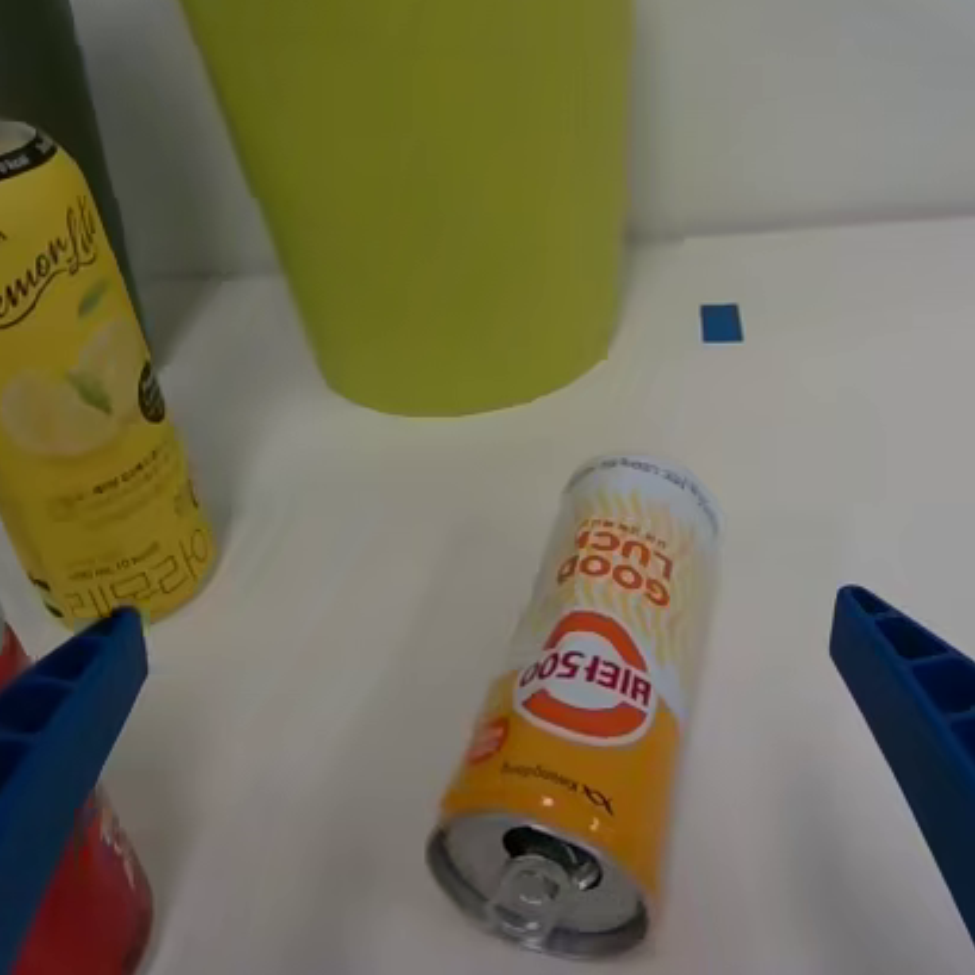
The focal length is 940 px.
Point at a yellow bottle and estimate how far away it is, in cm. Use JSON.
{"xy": [27, 320], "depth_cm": 26.8}
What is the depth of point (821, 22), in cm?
48.7
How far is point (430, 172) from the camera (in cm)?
35.7
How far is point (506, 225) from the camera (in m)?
0.38
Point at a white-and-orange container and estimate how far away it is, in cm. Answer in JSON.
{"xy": [563, 804], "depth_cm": 19.6}
